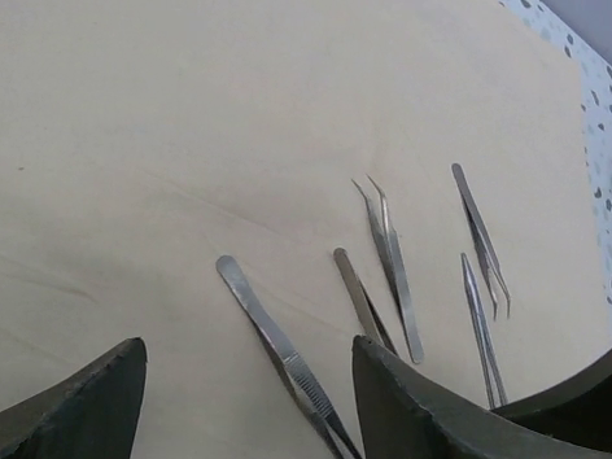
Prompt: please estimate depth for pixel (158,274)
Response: It's about 8.6 in away.

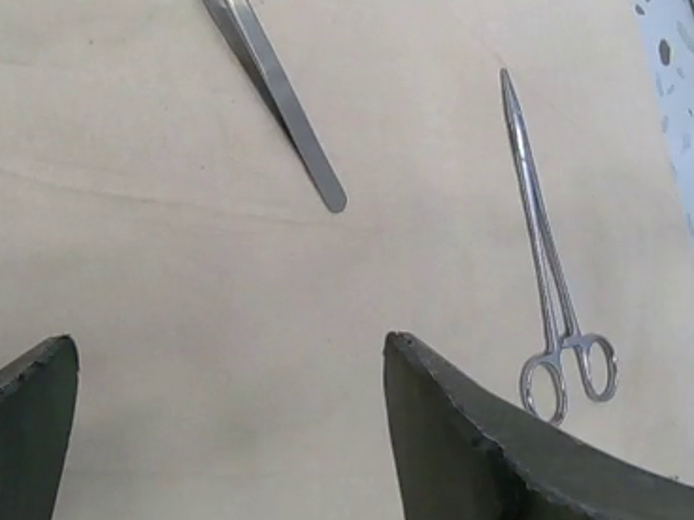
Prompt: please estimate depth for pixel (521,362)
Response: It's about 12.8 in away.

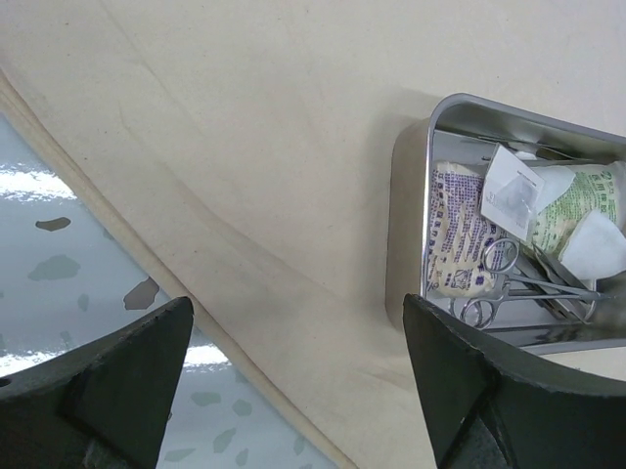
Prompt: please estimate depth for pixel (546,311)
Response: It's about 12.4 in away.

